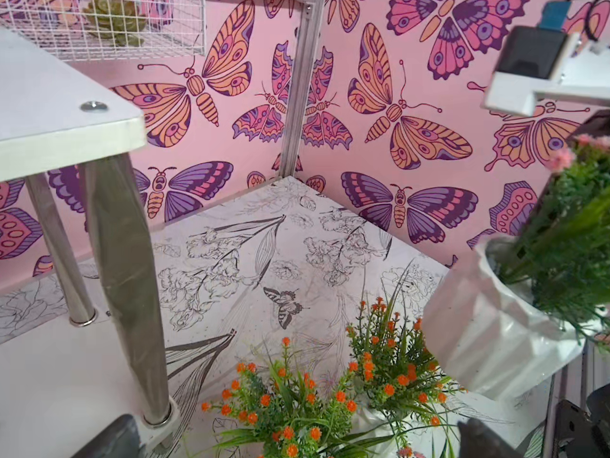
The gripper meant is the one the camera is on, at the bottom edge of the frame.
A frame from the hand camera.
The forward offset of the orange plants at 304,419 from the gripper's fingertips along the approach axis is 0.109 m.
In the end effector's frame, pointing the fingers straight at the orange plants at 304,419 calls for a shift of 0.003 m to the right and 0.138 m down.
